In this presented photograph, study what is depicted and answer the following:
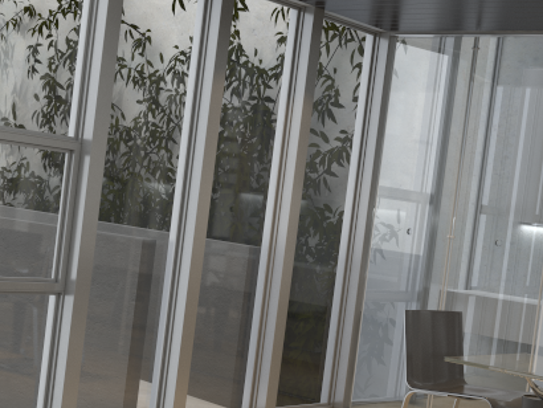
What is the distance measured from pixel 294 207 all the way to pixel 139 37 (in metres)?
1.72

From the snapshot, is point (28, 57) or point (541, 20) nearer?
point (28, 57)

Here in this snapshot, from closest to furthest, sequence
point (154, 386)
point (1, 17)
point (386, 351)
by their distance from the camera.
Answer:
point (1, 17), point (154, 386), point (386, 351)

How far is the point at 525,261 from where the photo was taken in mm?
7696

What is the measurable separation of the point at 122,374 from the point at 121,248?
2.44 feet

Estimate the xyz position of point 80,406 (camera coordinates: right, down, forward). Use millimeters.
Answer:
(-1073, 1134, 6499)

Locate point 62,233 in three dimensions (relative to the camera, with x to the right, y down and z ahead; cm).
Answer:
(-112, 16, 626)

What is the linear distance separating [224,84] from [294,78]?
2.20 feet

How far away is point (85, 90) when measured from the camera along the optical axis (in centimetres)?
627

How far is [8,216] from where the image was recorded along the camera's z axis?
5.97 meters

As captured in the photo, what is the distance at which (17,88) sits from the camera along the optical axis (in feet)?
19.5

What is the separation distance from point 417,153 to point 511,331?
54.8 inches

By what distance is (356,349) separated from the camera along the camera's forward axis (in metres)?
8.42

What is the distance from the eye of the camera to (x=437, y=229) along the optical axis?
8.05m

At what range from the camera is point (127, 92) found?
259 inches

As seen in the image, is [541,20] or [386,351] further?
[386,351]

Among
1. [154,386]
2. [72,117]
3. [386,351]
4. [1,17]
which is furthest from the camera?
[386,351]

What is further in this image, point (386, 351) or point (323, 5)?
point (386, 351)

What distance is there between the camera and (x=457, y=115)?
26.3 feet

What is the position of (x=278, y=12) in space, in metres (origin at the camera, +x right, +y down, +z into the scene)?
(0.04, -1.22, 7.58)

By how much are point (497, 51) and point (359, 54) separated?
975mm

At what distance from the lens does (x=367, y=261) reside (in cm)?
842

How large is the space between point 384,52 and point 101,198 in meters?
2.80
